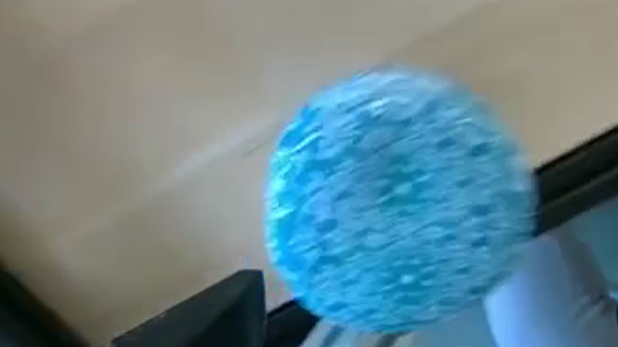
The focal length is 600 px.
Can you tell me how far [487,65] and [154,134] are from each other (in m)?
0.099

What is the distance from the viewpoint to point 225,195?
0.632 feet

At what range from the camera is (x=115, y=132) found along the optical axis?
18.2 cm

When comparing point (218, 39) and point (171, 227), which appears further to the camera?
point (171, 227)

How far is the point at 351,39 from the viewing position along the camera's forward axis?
17.0cm

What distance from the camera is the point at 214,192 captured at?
19.2cm

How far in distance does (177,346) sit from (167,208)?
12.2cm

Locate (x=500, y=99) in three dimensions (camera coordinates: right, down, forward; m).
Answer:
(0.059, -0.023, 0.179)

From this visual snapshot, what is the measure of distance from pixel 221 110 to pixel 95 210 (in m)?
0.052

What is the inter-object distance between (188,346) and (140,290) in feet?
0.458

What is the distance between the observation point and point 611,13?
0.548 feet

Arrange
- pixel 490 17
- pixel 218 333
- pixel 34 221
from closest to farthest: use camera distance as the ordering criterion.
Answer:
pixel 218 333, pixel 490 17, pixel 34 221

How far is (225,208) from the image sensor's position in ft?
0.639

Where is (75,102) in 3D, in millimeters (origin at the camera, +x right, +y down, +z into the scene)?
(-64, -19, 177)

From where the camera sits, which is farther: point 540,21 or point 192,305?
point 540,21

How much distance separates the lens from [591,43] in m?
0.171

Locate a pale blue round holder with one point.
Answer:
(401, 199)

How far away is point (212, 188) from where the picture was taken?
0.191 m
